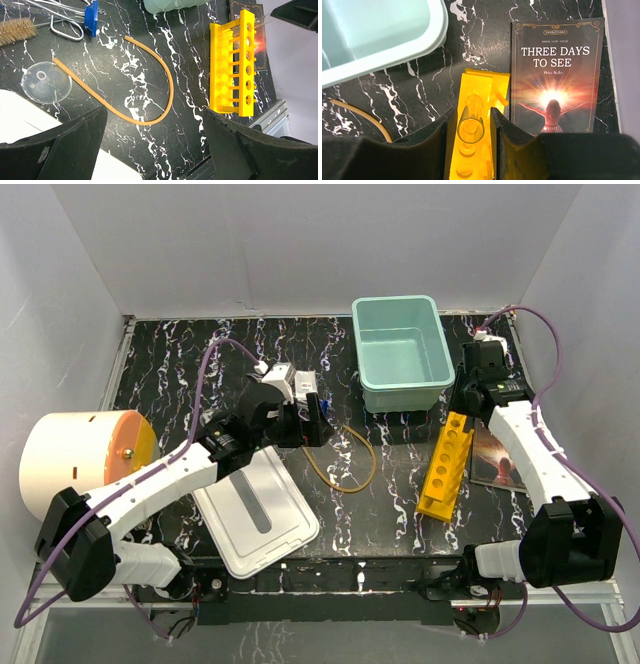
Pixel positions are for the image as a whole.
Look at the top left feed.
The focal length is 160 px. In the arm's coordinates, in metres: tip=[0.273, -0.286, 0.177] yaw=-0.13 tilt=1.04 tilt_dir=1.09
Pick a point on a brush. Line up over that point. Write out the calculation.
Brush: at (17, 30)
Going straight down, the gripper lands at: (109, 106)
Error right in the image ≈ -0.128 m
Error up in the image ≈ 0.102 m
Image right, in the arm's axes = (cos(yaw), sin(yaw)) = (cos(-0.13), sin(-0.13)) = (0.992, -0.130)
Image up, in the arm's axes = (-sin(yaw), cos(yaw)) = (0.130, 0.992)
Move = error right × image right + error up × image up = -0.128 × (0.992, -0.130) + 0.102 × (0.130, 0.992) = (-0.114, 0.118) m
Goal = tip + move = (0.273, -0.286) + (-0.114, 0.118) = (0.159, -0.168) m
Distance to move = √((-0.114)² + 0.118²) = 0.164 m
Lined up already (within 0.02 m)? 0.164 ≥ 0.02, so no
